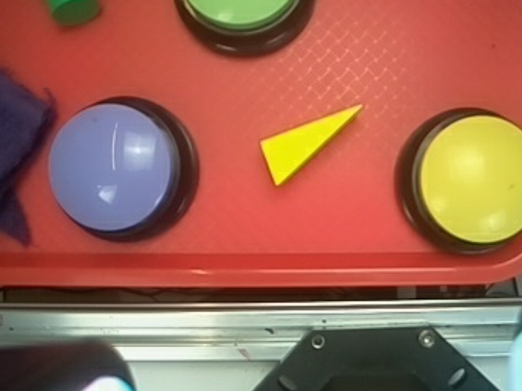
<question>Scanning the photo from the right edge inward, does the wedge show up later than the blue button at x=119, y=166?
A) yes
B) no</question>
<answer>B</answer>
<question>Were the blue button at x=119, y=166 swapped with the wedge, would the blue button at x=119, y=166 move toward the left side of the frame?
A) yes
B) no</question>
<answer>B</answer>
